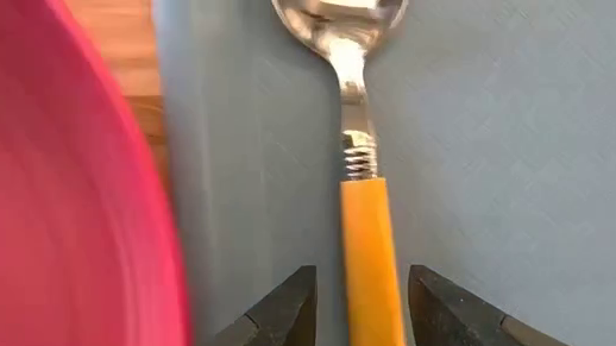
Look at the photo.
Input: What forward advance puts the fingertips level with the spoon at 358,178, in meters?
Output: 0.012 meters
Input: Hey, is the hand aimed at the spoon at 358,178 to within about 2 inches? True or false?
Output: true
